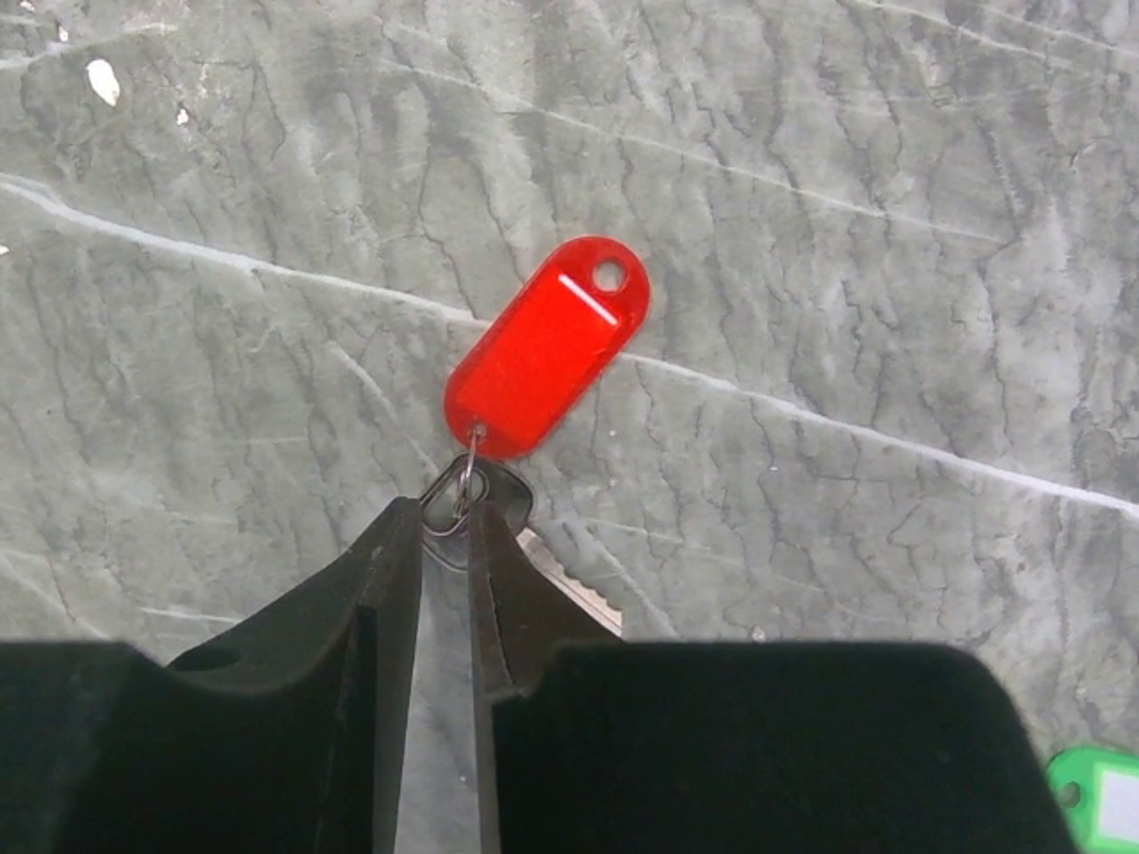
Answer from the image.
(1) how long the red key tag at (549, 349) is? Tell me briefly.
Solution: That's around 1.9 inches.
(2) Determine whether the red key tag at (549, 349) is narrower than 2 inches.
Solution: yes
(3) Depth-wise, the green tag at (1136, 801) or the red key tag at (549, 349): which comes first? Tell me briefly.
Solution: The red key tag is closer to the camera.
